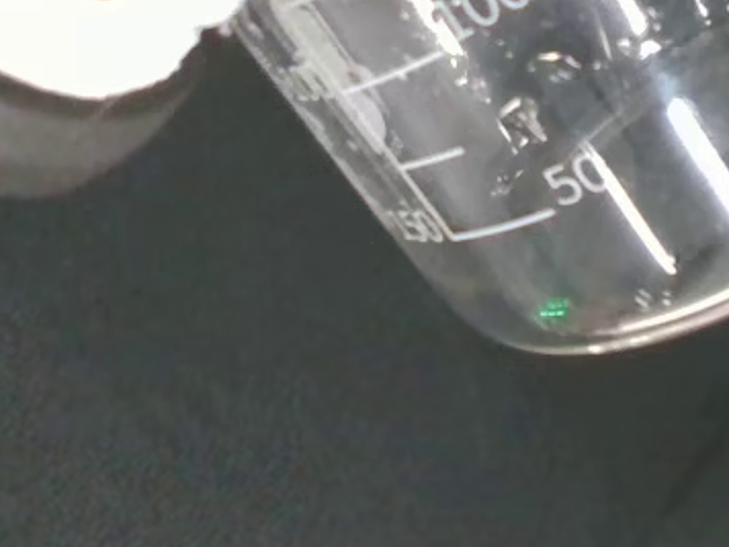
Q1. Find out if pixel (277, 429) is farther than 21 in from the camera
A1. no

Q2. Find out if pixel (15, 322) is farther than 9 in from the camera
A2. yes

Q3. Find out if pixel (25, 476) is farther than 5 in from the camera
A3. yes

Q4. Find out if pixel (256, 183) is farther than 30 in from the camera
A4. no

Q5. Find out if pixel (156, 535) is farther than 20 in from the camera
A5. no

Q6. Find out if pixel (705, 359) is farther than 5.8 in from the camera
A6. yes

